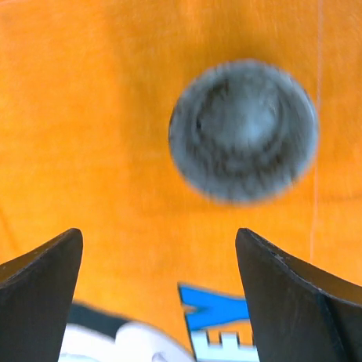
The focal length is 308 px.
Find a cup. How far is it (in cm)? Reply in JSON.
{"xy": [243, 129], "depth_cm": 18.8}
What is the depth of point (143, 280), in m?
0.258
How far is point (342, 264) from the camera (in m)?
0.217
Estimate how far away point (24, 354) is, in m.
0.087
